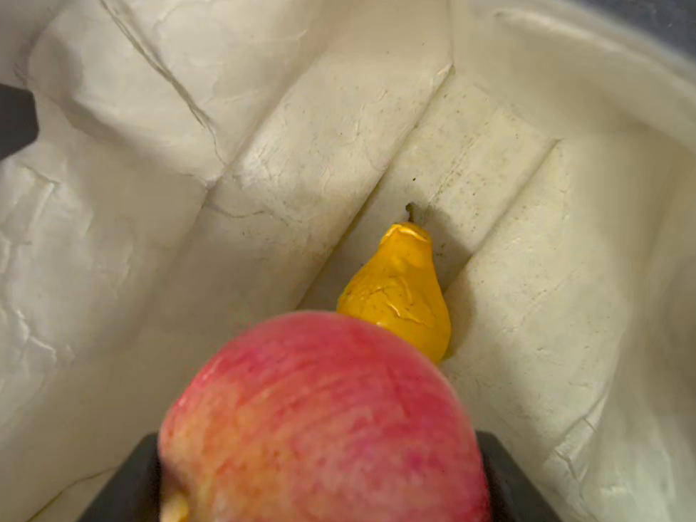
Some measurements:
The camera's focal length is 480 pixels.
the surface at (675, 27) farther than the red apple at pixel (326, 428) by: 22.3 cm
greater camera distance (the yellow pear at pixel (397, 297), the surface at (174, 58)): the yellow pear at pixel (397, 297)
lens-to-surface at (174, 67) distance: 15.6 cm
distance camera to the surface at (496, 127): 32.0 cm
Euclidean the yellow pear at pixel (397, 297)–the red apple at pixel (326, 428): 20.3 cm
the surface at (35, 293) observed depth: 16.9 cm
